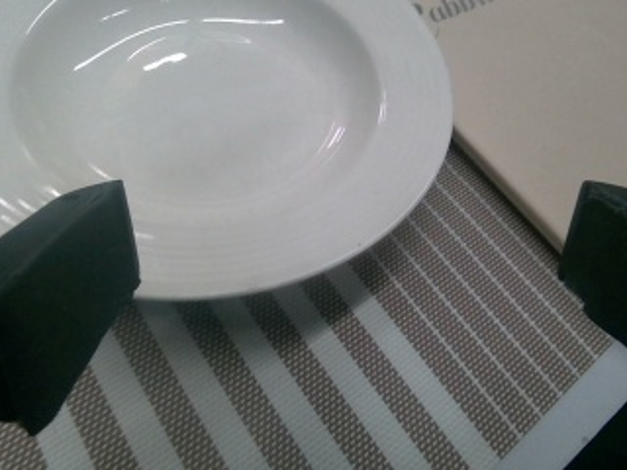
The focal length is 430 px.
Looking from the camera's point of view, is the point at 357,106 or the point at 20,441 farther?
the point at 357,106

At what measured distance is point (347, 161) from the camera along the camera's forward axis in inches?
7.07

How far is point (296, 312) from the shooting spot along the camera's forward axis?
0.167 m

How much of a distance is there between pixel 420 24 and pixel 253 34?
0.086 m

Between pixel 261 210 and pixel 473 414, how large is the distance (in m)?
0.113

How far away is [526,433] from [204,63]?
0.708 feet

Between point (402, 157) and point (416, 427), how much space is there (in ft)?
0.335

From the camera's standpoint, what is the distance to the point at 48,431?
138 mm

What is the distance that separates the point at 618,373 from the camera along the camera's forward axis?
171mm

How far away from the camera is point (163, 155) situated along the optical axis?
0.186m

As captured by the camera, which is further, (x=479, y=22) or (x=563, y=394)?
(x=479, y=22)

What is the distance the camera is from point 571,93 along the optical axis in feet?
0.788

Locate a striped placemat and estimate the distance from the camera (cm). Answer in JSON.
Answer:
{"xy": [375, 361], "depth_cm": 16.1}

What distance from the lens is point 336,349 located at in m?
0.162

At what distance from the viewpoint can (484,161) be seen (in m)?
0.205

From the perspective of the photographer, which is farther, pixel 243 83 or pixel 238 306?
pixel 243 83

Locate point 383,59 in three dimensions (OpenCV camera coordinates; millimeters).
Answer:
(33, -83, 200)

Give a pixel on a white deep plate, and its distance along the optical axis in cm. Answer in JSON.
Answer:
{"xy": [191, 128], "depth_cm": 19.5}

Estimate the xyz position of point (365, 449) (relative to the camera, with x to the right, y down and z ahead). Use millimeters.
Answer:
(18, 74, 146)
